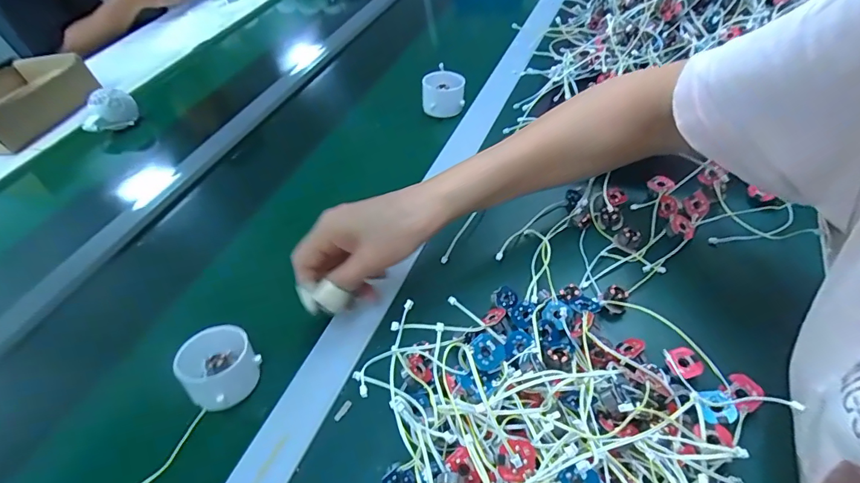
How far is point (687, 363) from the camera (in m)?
0.272
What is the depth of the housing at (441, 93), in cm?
53.3
